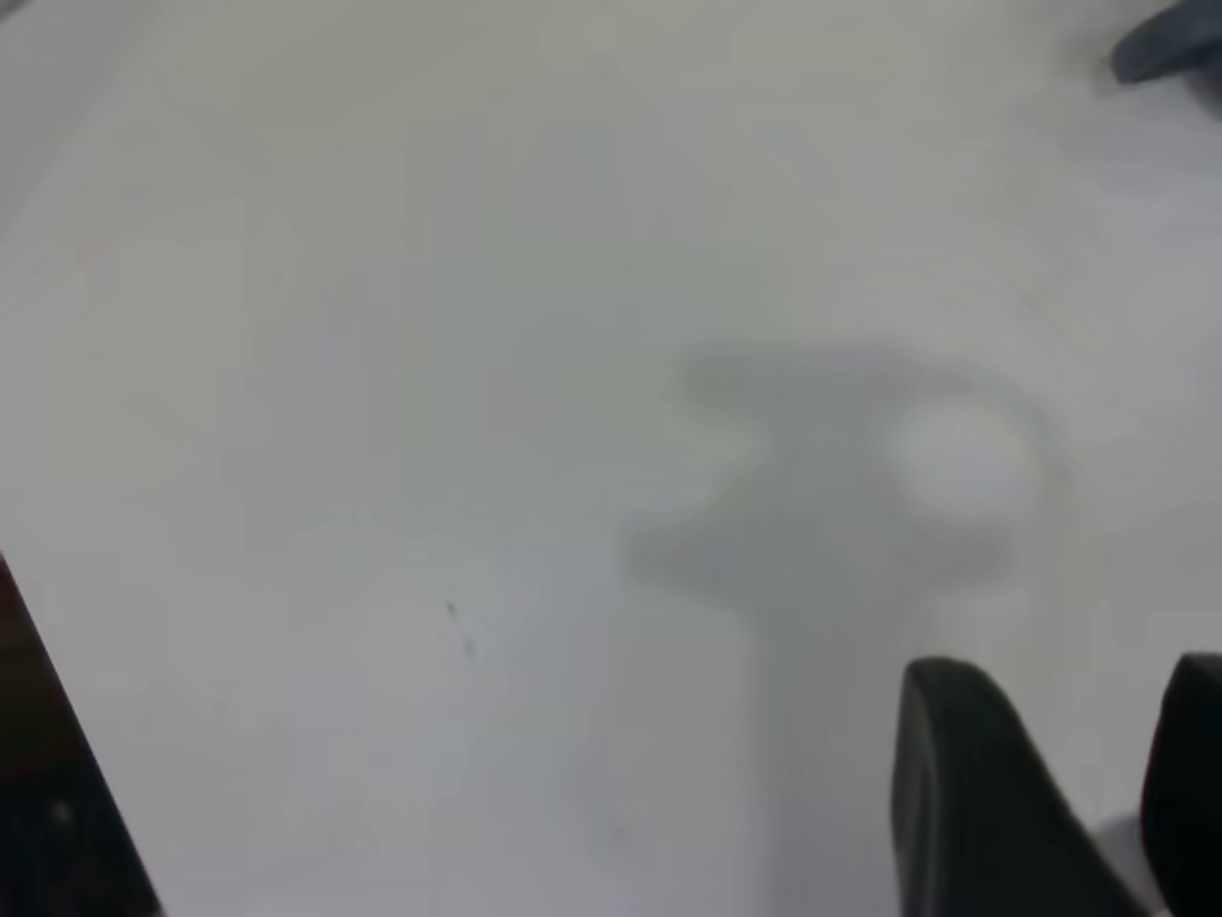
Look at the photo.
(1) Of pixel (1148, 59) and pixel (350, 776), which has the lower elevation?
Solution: Pixel (350, 776) is lower.
